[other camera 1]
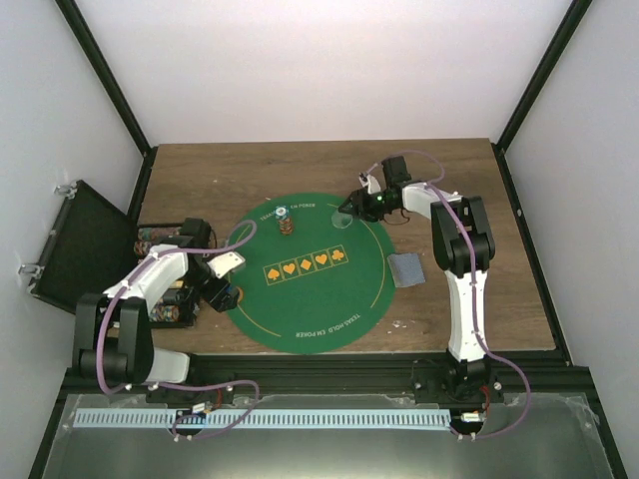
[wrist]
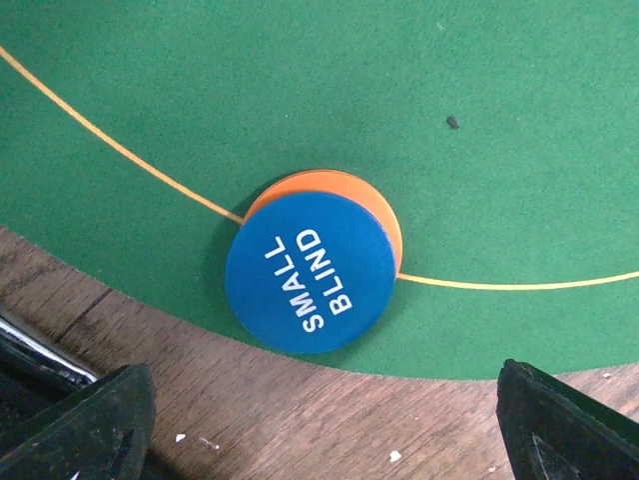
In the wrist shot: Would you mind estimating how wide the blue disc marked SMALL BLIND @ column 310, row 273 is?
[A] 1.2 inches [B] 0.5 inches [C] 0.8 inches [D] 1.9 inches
D
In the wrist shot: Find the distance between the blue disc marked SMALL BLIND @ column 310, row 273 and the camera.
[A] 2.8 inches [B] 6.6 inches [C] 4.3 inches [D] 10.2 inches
C
